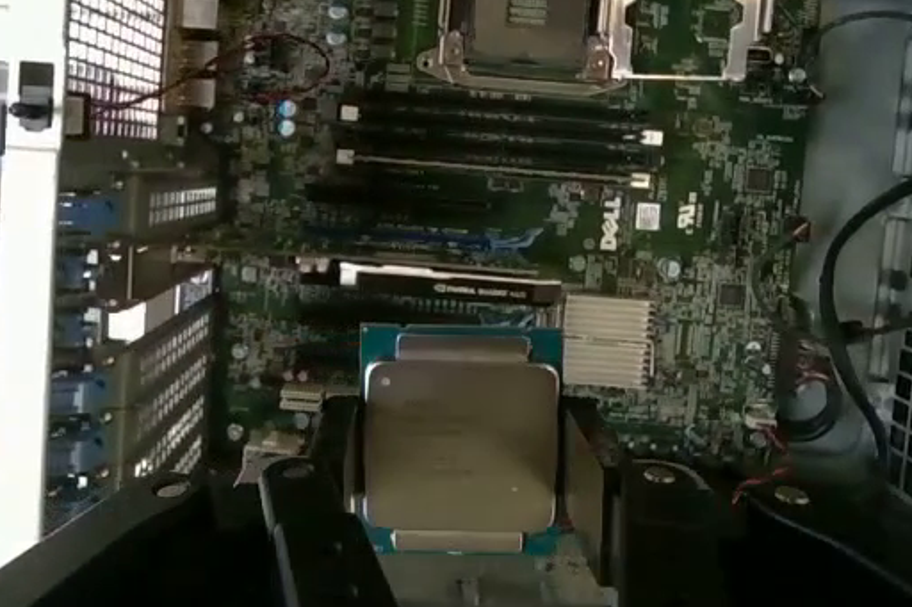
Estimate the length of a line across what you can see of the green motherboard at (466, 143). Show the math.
True size ≈ 29.4 cm
Endpoints: (205, 132), (801, 158)
Size in the image = √((801 − 205)² + (158 − 132)²) = 597 px
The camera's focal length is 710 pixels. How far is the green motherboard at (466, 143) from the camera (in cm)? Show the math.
Distance = focal length × true size ÷ size in the image = 710 × 29.4 ÷ 597 = 35.0 cm
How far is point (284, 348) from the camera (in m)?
0.354
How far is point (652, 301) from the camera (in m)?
0.348
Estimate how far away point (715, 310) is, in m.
0.350
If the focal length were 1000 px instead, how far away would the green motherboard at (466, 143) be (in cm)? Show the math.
Distance = focal length × true size ÷ size in the image = 1000 × 29.4 ÷ 597 = 49.2 cm
